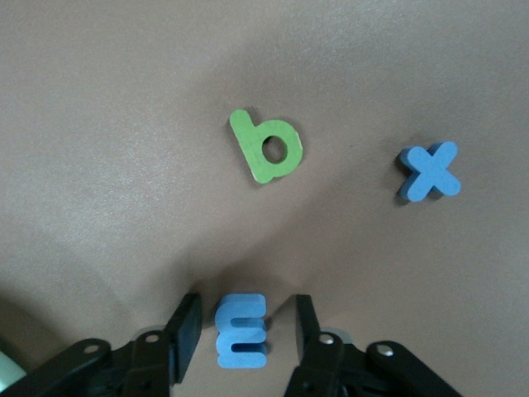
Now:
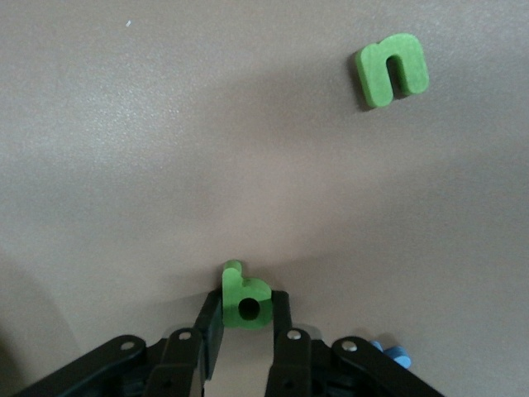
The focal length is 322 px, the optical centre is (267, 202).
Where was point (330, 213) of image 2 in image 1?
[297, 17]
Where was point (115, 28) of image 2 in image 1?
out of view
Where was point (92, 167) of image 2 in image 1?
[42, 71]
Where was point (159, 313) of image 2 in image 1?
[171, 209]
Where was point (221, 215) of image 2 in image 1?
[188, 68]
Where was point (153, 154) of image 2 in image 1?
[94, 30]
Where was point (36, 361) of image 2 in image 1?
[73, 318]
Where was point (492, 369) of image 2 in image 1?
out of view
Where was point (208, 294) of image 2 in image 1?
on the gripper
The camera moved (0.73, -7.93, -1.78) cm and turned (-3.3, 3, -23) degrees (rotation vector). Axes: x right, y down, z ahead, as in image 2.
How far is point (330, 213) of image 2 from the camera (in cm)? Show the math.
Same point in image 1: (297, 17)
Lens distortion: small
Without the rotation = (297, 17) rotated by (3.3, -3, 23) degrees = (356, 18)
Parallax in y = 18 - 213 = -195 px
Pixels from centre = 18 - 202 = -184 px
Depth = (focal length * move down - pixels from centre * move ahead) / parallax = (322 * (-7.93) - (-184) * (-1.78)) / (-195) = (-2553.46 - 327.52) / (-195) = -2880.98 / (-195) = 14.8 cm
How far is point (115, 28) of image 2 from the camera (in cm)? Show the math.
Same point in image 1: out of view, so can't triangulate
Depth by eye ≈ 12.6 cm
